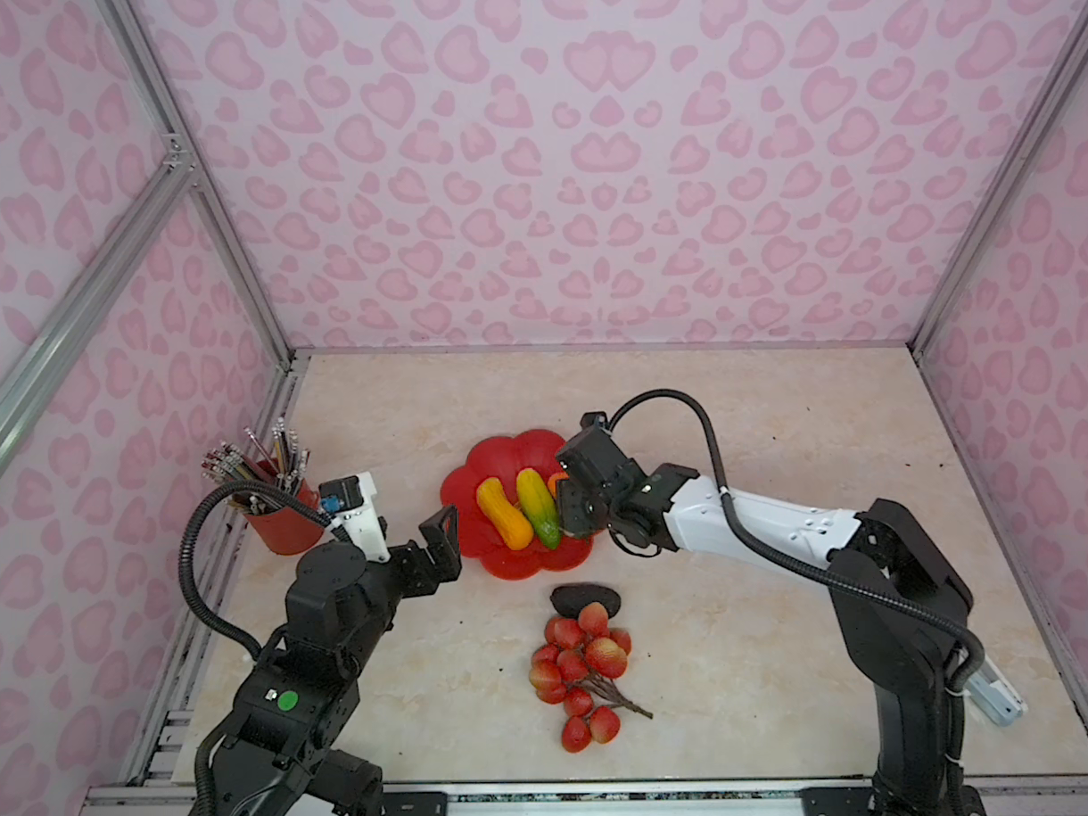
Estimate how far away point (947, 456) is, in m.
1.080
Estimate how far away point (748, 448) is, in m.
1.093
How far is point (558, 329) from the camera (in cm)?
124.2
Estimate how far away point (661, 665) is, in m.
0.864
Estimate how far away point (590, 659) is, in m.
0.788
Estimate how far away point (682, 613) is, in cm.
91.1
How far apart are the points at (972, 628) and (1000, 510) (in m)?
0.265
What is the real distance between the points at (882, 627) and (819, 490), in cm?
57.9
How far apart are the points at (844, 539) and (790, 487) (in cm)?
54.7
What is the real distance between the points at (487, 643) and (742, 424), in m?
0.548
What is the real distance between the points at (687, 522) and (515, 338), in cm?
70.5
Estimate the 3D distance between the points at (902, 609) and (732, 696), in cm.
46.9
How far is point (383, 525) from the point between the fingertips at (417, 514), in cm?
4.6
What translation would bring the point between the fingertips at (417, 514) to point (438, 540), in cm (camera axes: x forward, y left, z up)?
-8.8, -4.0, -1.3
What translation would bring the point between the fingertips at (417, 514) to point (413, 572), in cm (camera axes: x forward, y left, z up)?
-9.6, -1.7, -4.3
